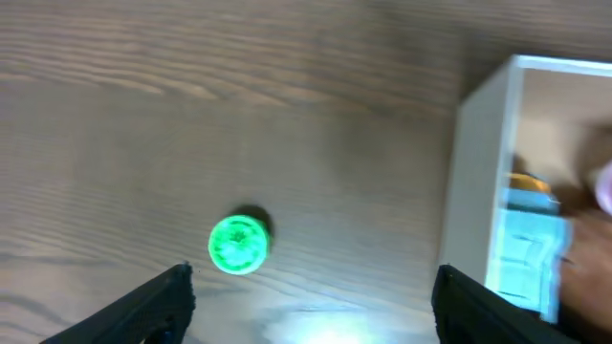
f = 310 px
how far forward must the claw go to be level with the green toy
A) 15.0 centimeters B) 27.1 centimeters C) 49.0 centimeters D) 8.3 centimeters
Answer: A) 15.0 centimeters
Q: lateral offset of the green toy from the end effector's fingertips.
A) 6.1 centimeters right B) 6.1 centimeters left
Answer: B) 6.1 centimeters left
